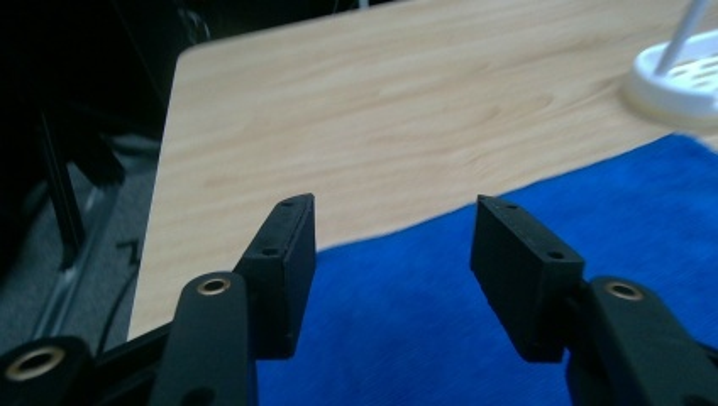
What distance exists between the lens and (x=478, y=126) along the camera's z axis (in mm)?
261

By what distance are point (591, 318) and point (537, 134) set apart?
21.2 cm

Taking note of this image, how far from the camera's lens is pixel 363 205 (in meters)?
0.223

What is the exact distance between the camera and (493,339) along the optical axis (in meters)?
0.158

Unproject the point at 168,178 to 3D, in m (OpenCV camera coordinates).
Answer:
(-0.137, -0.018, 0.263)

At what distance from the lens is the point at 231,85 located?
1.122ft

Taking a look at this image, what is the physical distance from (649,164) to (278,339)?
235 millimetres

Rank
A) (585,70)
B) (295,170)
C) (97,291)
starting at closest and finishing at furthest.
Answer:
(295,170)
(585,70)
(97,291)

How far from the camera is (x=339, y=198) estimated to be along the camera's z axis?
22.9 centimetres

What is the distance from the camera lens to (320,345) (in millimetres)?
164

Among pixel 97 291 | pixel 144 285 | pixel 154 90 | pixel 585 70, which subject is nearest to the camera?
pixel 144 285

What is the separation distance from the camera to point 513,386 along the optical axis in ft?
0.475

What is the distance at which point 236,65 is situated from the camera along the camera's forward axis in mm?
367

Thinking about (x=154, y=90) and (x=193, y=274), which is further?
(x=154, y=90)

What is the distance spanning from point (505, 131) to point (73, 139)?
50.03 inches

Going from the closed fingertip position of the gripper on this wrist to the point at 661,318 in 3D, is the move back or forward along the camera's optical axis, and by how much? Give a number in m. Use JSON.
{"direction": "back", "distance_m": 0.055}

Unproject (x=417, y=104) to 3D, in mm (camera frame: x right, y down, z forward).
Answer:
(45, -78, 287)

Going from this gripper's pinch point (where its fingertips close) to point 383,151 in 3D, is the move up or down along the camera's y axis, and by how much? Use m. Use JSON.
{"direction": "up", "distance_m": 0.043}

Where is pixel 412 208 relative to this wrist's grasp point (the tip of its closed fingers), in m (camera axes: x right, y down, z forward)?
(0.021, -0.004, 0.103)

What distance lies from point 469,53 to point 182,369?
34.6cm

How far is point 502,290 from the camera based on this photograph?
0.088 meters

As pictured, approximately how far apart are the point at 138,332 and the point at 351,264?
0.113m

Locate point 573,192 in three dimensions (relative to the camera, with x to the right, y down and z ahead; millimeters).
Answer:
(120, -6, 206)

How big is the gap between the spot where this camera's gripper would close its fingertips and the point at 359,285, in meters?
0.077

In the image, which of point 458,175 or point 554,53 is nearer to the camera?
point 458,175

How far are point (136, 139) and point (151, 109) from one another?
0.445 feet

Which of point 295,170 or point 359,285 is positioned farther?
point 295,170
